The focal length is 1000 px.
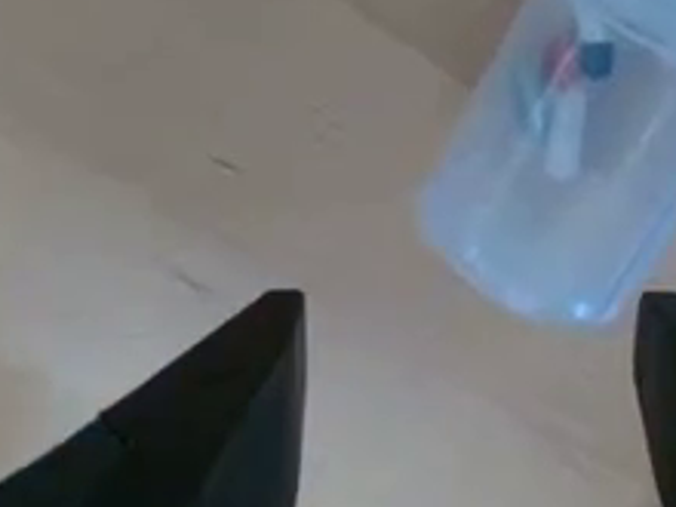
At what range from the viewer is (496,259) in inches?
6.40

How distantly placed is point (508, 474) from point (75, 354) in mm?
86

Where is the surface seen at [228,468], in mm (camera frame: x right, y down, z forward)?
(-8, 15, 74)

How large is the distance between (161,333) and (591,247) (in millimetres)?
80

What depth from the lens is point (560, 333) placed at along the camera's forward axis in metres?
0.175

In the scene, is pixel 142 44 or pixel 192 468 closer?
pixel 192 468

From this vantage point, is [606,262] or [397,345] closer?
[606,262]

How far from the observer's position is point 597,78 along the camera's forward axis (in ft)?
0.472

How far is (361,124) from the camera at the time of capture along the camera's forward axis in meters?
0.158

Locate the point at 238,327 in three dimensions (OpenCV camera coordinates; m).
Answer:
(-0.009, 0.006, 0.092)

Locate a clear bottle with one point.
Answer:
(625, 78)

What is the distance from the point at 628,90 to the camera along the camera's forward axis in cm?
14.4

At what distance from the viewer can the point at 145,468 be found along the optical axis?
0.067 m

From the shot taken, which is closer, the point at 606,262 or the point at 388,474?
the point at 606,262

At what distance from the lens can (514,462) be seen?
193 mm

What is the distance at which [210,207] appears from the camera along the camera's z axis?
0.557ft

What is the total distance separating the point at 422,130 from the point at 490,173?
13 mm

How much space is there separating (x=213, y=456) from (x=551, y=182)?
9.7 cm
